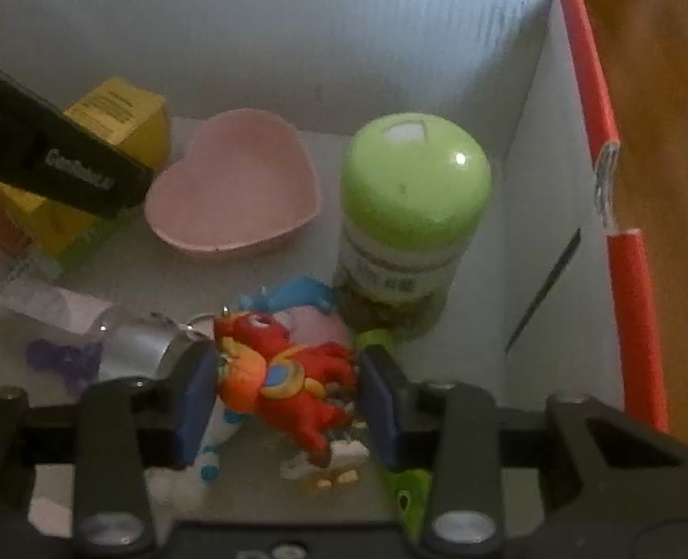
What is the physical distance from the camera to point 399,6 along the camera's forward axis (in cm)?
21.8

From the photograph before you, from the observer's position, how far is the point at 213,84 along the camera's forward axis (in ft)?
0.865

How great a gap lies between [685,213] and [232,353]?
4.582 ft

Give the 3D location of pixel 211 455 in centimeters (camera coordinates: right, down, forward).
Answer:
(-4.2, 5.9, 18.7)

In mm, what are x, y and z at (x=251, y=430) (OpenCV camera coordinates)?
(-32, 54, 205)

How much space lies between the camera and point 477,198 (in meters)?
0.166

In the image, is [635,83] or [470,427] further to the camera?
[635,83]

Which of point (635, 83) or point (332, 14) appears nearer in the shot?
point (332, 14)

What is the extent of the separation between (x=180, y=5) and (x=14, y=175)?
0.146 meters

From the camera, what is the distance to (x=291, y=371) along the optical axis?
0.141 metres

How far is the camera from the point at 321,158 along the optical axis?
0.894 feet

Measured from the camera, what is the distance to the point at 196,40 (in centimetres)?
24.3

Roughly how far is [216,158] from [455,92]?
108 mm

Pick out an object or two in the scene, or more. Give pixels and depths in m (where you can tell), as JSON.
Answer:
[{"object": "purple trinket", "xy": [60, 360], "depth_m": 0.206}, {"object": "reddish block", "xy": [4, 228], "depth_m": 0.225}, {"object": "green lid", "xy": [412, 224], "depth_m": 0.163}, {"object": "red dragon toy", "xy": [292, 380], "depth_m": 0.140}, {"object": "silver cap", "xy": [146, 347]}]

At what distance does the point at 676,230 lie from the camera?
1.219 m

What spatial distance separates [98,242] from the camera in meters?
0.236

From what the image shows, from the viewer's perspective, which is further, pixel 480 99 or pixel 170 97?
pixel 170 97

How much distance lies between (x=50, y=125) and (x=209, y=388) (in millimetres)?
67
